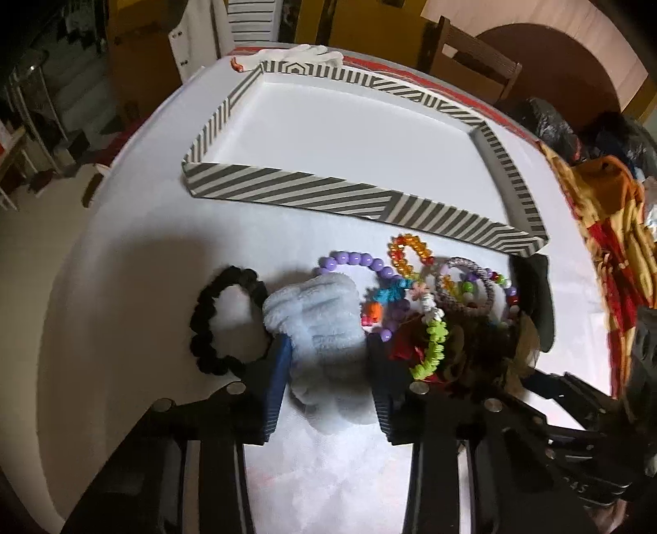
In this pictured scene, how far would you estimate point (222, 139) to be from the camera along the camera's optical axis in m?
0.192

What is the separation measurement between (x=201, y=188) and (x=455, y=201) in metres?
0.236

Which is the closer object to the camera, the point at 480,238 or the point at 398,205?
the point at 398,205

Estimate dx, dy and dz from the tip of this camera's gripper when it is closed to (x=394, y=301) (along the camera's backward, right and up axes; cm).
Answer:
(-3.9, 4.5, 1.7)

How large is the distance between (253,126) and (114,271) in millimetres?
188

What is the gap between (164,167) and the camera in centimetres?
18.2

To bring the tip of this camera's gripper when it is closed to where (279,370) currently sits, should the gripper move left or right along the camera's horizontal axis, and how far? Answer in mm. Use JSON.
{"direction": "left", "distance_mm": 19}

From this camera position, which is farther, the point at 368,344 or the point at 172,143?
the point at 172,143

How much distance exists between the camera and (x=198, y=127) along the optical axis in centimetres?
20.9

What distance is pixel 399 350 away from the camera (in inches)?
5.80

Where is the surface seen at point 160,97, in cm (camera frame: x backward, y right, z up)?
(-61.5, -64.2, 67.9)

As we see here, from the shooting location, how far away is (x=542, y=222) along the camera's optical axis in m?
0.191

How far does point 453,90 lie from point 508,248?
45.8 centimetres

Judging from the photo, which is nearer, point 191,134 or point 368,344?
point 368,344

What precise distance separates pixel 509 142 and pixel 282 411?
57.7cm

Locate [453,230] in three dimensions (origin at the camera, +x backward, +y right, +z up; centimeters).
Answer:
(-18.8, 10.2, 3.7)

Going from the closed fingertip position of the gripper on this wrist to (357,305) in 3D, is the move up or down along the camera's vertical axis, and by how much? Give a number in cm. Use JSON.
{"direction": "up", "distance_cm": 2.0}

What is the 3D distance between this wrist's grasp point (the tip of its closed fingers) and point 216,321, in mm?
73

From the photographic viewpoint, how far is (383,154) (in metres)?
0.233

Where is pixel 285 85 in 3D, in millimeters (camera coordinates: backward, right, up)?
(-262, -59, 253)

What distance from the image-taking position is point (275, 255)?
0.171 m

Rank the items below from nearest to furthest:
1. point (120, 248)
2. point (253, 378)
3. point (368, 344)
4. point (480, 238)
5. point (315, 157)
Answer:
point (253, 378), point (368, 344), point (120, 248), point (480, 238), point (315, 157)

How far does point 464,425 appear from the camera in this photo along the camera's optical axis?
5.7 centimetres

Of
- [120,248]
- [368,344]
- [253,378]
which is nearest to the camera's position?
[253,378]

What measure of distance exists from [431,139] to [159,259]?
0.321 meters

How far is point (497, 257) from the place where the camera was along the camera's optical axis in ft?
0.707

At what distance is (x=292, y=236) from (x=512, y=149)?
18.72 inches
